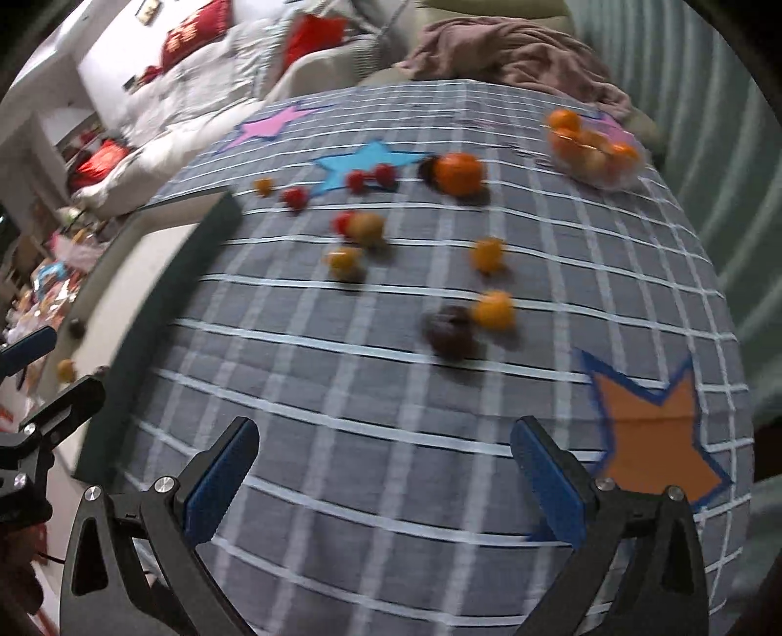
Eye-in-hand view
For a two-finger grasp, how wide is the dark round fruit at x=449, y=328? Answer: ~23 millimetres.
What depth would a depth sensor at the camera report for the dark round fruit at x=449, y=328? Answer: ~141 millimetres.
